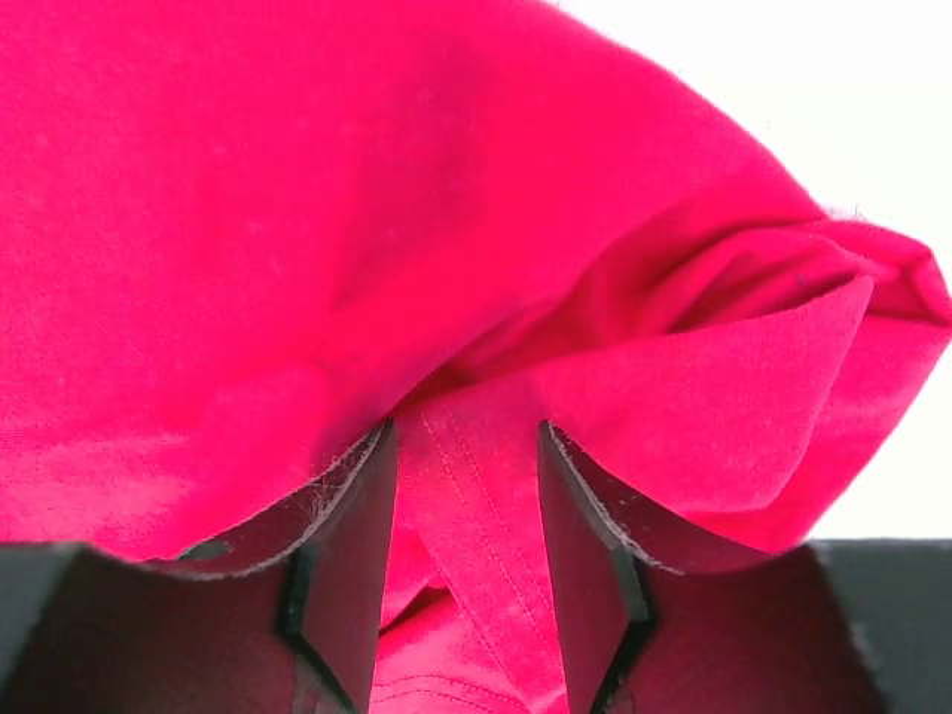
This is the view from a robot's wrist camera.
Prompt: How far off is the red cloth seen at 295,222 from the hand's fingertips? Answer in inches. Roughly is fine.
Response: 3 inches

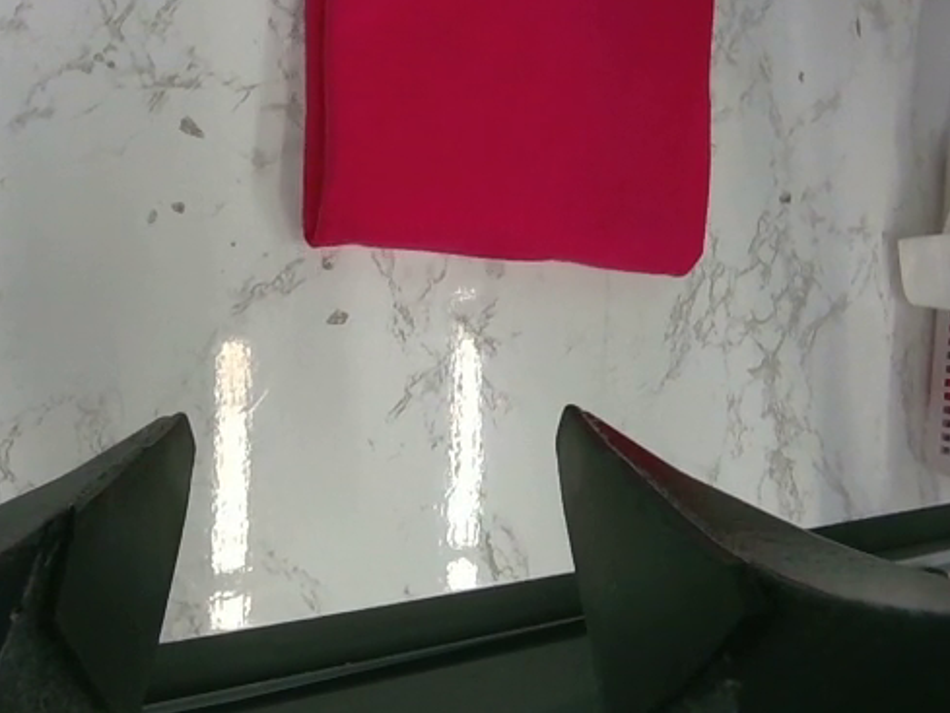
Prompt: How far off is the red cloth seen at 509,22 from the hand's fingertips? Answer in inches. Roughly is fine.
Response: 11 inches

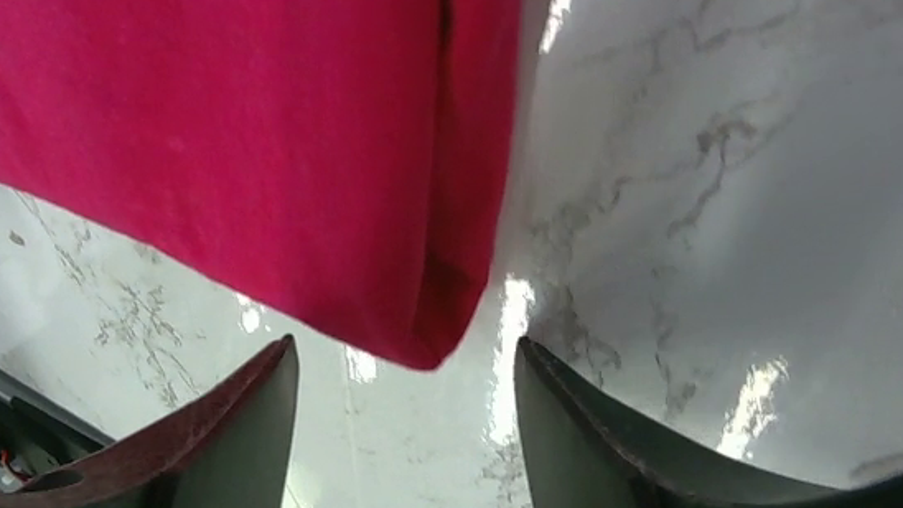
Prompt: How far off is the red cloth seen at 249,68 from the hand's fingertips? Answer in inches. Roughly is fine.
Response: 3 inches

